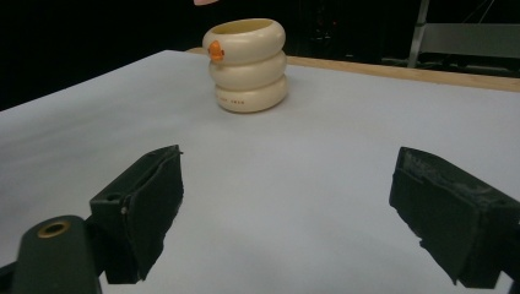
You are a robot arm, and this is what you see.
> What's the actual width across the cup?
3.9 inches
